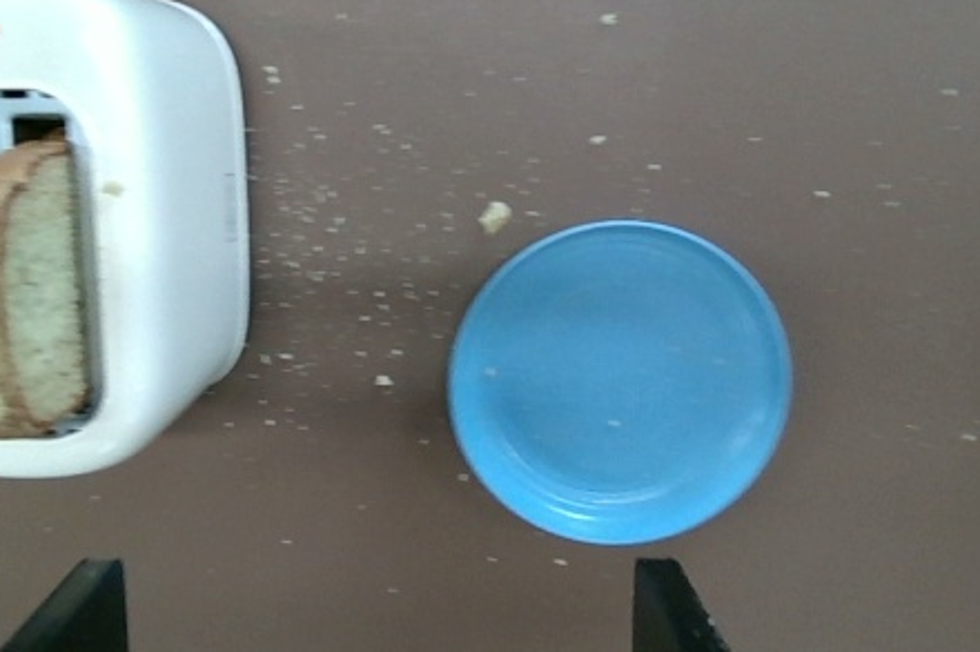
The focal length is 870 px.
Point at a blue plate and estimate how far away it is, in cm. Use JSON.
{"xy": [620, 363], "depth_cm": 52.2}
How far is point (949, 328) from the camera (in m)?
0.520
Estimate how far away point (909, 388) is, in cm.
52.6
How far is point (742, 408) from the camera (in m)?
0.516
